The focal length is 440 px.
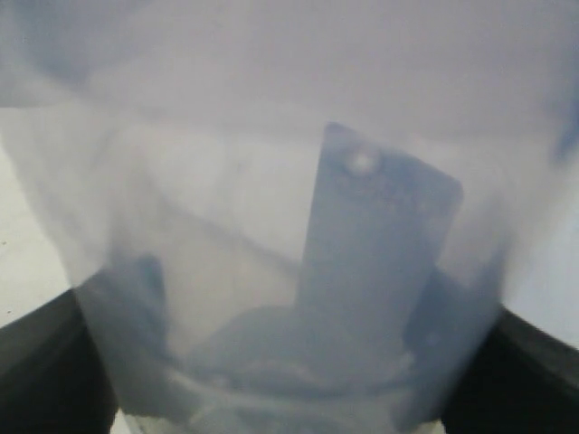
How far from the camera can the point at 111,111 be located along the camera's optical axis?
0.800 feet

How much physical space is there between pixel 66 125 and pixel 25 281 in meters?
0.089

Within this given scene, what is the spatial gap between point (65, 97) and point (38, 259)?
92 mm

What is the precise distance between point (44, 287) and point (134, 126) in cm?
9.1

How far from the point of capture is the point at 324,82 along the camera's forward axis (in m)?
0.253

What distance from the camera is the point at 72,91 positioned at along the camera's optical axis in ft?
0.818

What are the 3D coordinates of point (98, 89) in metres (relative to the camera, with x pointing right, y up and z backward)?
(-0.105, 0.059, -0.248)

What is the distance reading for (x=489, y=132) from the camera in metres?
0.262

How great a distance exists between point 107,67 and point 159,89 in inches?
1.26

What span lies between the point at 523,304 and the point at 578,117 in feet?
0.460

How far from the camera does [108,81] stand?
0.247m

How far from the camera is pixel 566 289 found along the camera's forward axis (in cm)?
20.7

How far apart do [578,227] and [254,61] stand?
0.197m

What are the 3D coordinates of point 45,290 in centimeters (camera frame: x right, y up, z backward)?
(-10.8, -4.2, -20.1)

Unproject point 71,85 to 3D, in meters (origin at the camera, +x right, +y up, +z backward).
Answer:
(-0.120, 0.062, -0.250)

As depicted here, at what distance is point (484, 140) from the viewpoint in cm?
26.1

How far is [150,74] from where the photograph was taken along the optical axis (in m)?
0.246

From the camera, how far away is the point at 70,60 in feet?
0.819
